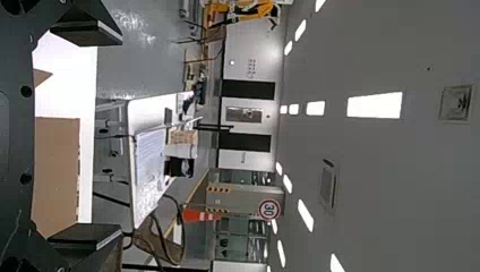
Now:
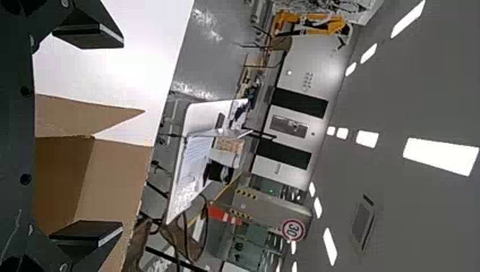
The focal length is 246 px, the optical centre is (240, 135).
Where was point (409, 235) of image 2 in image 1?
[366, 182]
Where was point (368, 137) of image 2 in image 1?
[316, 107]
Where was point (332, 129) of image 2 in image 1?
[284, 108]
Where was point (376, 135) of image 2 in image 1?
[322, 103]
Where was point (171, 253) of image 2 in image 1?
[154, 263]
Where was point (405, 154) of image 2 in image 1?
[349, 113]
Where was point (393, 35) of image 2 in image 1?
[317, 9]
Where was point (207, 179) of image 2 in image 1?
[169, 177]
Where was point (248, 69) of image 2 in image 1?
[190, 65]
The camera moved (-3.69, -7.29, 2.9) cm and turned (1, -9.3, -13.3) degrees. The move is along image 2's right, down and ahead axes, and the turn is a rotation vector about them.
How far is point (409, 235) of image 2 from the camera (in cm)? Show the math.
In image 1: (366, 182)
Lens distortion: small
Without the rotation = (366, 182) rotated by (-1, 9.3, 13.3) degrees = (405, 227)
Shift in y = 227 - 235 = -8 px, too small to triangulate
Estimated depth ≈ 267.1 cm
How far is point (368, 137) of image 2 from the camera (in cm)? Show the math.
In image 1: (316, 107)
Lens distortion: small
Without the rotation = (316, 107) rotated by (-1, 9.3, 13.3) degrees = (366, 134)
Shift in y = 134 - 137 = -3 px, too small to triangulate
Estimated depth ≈ 489.4 cm
